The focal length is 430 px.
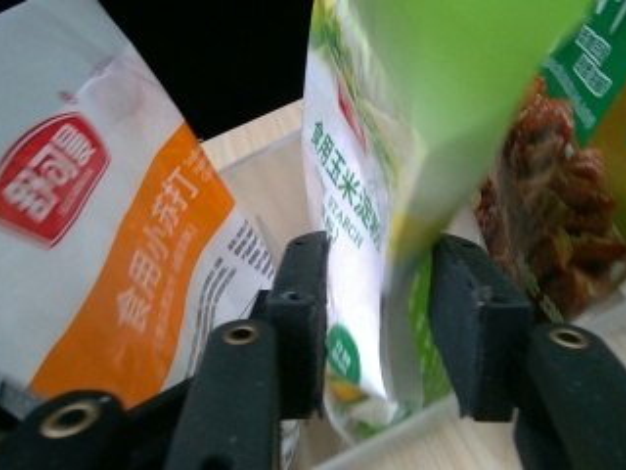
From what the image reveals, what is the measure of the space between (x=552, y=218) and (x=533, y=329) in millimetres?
118

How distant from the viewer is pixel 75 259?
11.5 centimetres

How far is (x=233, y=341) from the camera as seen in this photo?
0.222 feet

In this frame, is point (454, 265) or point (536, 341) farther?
point (454, 265)

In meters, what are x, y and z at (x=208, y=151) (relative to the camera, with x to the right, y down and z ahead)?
(-0.100, -0.081, 0.418)

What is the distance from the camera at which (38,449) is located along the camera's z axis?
0.05 metres

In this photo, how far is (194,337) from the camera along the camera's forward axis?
0.15 m

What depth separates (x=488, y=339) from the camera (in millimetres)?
70

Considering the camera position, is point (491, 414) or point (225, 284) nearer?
point (491, 414)

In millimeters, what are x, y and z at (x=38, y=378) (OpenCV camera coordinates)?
(-63, 33, 101)

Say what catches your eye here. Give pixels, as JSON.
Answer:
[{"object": "clear plastic container", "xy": [413, 433]}]

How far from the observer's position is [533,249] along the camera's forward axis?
0.589 ft

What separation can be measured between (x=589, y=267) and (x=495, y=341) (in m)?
0.10

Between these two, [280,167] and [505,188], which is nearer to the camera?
[505,188]

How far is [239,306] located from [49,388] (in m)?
0.09

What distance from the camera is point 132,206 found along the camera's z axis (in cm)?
14.3

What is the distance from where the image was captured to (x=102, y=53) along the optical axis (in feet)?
0.52

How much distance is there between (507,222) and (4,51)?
20.9 cm
